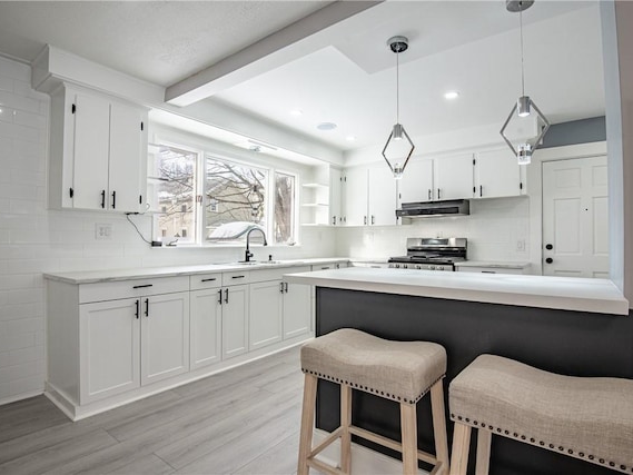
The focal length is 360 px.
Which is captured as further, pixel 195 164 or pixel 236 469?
pixel 195 164

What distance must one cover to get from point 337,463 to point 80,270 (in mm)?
2450

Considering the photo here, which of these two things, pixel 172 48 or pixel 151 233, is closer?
pixel 172 48

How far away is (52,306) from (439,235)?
429 cm

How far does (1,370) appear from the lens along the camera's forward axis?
2593mm

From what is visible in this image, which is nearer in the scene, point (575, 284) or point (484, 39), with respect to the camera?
point (575, 284)

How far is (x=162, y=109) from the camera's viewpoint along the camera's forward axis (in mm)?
3125

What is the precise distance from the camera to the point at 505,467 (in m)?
1.47

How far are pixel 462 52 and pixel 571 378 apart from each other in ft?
7.30

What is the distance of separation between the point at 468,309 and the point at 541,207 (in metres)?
3.22

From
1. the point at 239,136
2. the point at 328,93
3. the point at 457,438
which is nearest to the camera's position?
the point at 457,438

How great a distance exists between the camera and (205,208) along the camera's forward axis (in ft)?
13.0

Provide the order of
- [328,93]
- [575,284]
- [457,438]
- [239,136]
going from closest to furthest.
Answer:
1. [457,438]
2. [575,284]
3. [328,93]
4. [239,136]

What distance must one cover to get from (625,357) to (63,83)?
357 cm

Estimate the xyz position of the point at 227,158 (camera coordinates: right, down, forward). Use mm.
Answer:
(-1047, -930, 4210)

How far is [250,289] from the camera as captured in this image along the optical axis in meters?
3.57

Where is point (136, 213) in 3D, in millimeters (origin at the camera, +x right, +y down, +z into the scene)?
(-1540, -210, 3069)

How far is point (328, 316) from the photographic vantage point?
213 centimetres

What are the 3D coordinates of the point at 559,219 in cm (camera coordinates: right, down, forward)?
(276, -20, 402)

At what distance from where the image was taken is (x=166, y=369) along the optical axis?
286 centimetres

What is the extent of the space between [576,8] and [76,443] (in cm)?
379

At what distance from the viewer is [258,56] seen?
2.38 m

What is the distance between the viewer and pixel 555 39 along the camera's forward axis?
2.32 meters
